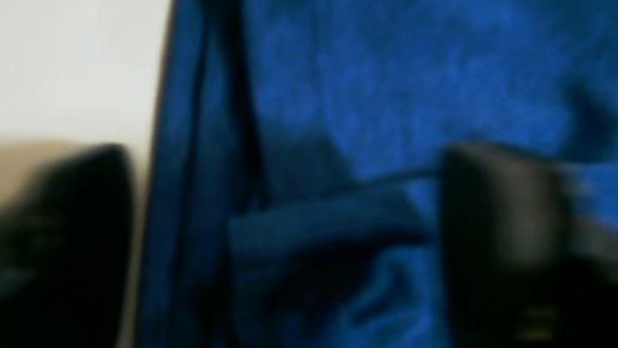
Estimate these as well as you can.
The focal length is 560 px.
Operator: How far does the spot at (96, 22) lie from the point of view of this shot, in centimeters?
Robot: 11.4 cm
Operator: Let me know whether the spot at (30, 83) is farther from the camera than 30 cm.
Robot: no
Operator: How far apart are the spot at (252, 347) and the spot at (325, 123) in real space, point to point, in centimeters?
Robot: 4.8 cm
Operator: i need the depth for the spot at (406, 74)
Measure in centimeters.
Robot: 12.8 cm
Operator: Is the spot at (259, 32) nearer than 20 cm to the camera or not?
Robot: yes
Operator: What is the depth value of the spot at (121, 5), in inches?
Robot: 4.6 in
